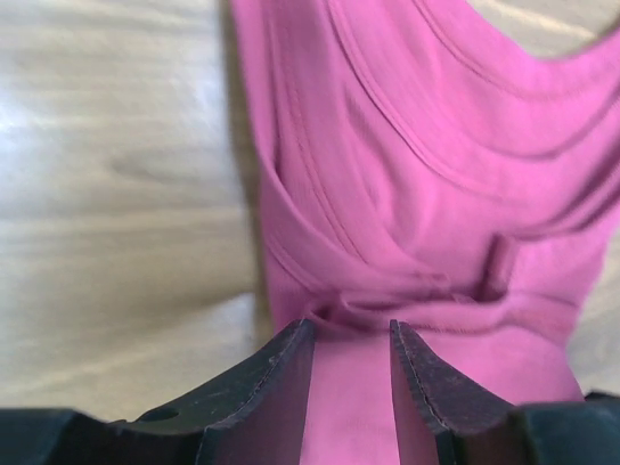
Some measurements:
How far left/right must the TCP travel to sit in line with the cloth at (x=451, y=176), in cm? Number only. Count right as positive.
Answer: 4
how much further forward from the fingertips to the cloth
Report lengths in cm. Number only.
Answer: 8
